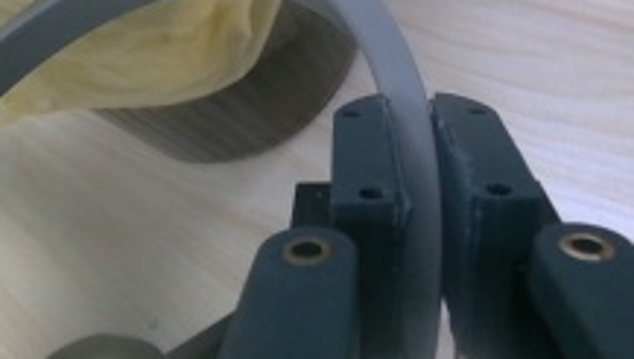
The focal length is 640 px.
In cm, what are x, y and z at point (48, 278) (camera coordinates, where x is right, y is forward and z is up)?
(-16.5, 41.2, -6.0)

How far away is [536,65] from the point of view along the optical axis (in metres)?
0.321

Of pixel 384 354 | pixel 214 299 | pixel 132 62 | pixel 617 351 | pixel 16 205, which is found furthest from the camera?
pixel 16 205

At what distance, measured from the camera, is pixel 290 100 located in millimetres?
351

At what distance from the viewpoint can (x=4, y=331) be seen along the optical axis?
0.410m

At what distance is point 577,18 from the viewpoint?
32.1 centimetres

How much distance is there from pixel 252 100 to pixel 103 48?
11.1 centimetres

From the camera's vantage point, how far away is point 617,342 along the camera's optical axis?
2.19 inches

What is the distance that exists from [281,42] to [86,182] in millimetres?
189

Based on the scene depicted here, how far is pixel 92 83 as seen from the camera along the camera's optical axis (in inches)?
9.87

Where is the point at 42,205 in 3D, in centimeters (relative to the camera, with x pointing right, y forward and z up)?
(-18.4, 44.3, -1.6)

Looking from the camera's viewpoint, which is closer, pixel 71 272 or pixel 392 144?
pixel 392 144

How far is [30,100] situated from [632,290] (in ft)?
0.793

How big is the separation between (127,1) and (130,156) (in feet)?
0.809

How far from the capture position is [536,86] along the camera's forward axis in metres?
0.316

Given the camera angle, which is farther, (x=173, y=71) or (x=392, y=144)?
(x=173, y=71)

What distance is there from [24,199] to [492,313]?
1.424 ft

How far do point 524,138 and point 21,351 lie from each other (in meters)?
0.313

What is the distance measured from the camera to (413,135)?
4.12 inches

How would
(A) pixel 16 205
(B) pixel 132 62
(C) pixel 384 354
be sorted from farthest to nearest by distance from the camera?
(A) pixel 16 205 → (B) pixel 132 62 → (C) pixel 384 354

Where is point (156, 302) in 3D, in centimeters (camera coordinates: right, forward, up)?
(-8.8, 36.7, -6.7)

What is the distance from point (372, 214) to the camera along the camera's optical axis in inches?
3.07

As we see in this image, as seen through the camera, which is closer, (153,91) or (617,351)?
(617,351)
